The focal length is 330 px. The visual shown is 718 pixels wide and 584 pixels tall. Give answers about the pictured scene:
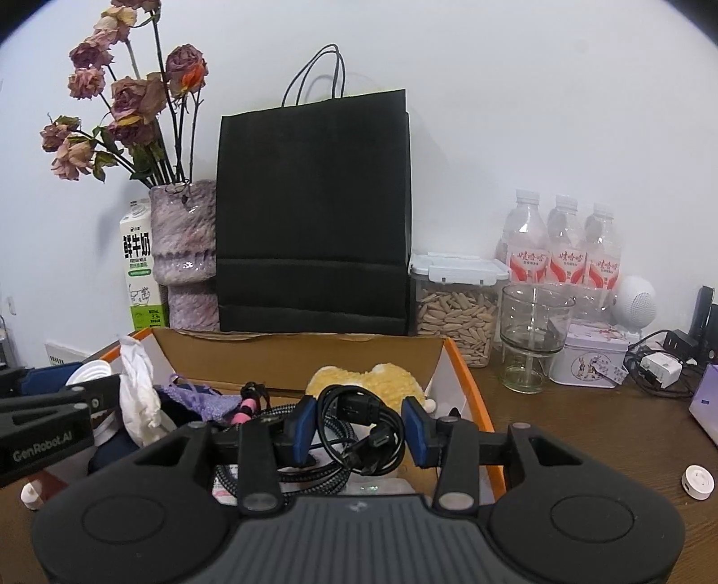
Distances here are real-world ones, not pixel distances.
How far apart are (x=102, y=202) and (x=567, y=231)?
0.93 m

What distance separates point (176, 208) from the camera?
1.315ft

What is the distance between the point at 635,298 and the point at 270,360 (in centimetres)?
49.8

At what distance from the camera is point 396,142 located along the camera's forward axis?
322 millimetres

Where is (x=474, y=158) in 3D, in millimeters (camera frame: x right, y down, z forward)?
(163, -237, 415)

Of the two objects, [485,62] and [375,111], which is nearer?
[375,111]

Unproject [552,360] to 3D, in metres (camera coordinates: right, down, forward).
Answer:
(0.222, 0.041, 0.339)

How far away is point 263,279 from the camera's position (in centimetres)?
42.0

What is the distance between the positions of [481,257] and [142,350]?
0.44 metres

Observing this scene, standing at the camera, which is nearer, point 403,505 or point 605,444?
point 403,505

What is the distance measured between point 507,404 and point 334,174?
0.32 metres

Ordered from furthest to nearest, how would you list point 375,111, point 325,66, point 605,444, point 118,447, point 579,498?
point 325,66 → point 375,111 → point 605,444 → point 118,447 → point 579,498

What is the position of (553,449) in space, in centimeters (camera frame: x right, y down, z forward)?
(5.2, 3.3, 7.4)

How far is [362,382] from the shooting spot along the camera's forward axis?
0.27 m

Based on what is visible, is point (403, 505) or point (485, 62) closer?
point (403, 505)

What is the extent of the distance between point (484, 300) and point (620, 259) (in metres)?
0.24

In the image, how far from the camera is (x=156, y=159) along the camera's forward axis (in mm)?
374

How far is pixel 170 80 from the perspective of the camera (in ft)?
0.93

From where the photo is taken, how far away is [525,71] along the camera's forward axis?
34.2 centimetres

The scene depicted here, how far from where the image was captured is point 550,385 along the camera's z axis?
358 mm

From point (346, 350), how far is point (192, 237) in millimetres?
288

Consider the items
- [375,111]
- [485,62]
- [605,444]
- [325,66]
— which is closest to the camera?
[605,444]

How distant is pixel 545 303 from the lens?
365mm
